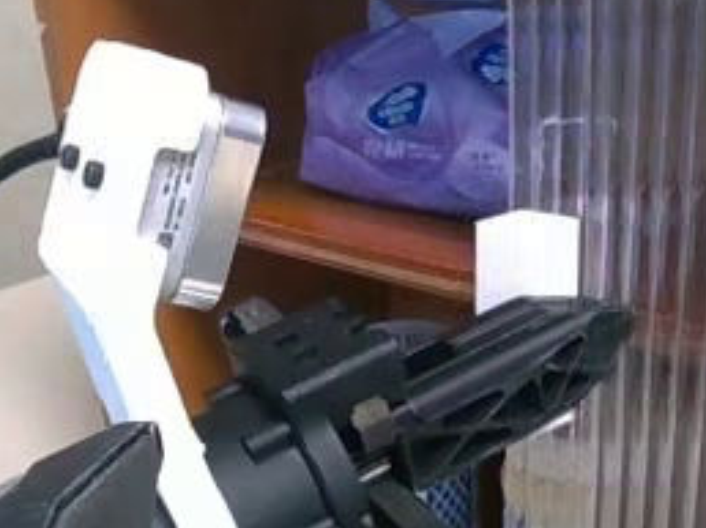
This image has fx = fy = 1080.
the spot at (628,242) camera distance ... 0.26 metres.
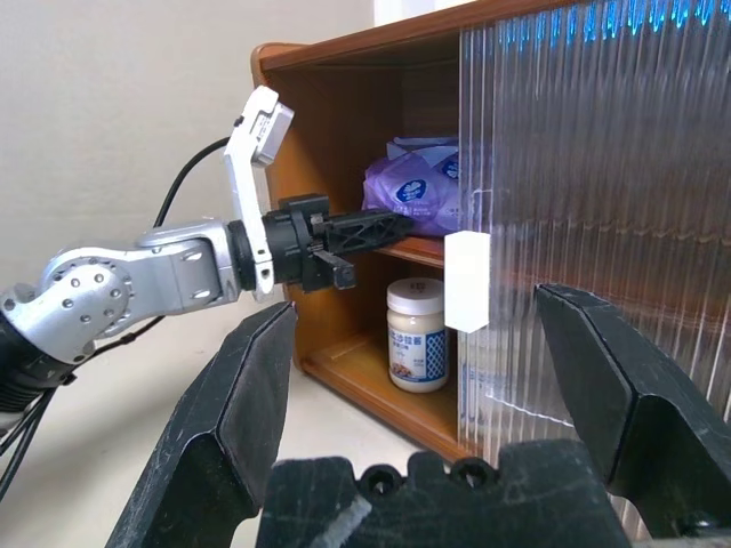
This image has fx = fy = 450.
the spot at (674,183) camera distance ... 0.19 metres.
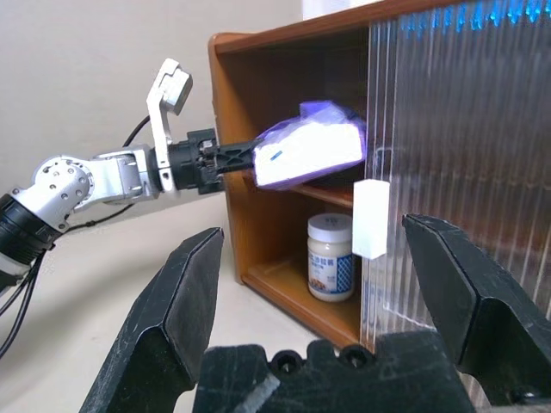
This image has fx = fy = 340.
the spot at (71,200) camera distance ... 0.29 metres.
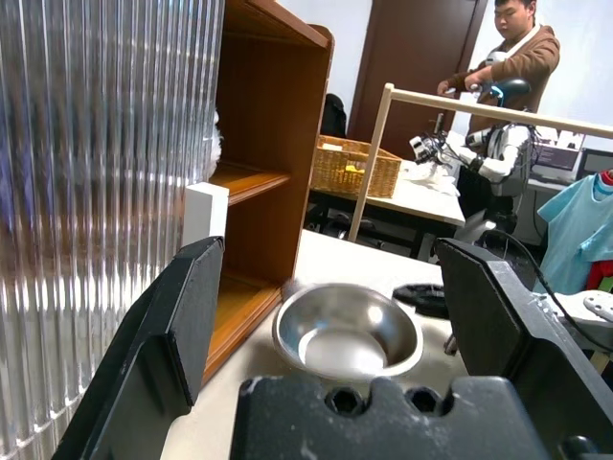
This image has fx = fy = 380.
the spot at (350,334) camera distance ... 0.44 metres.
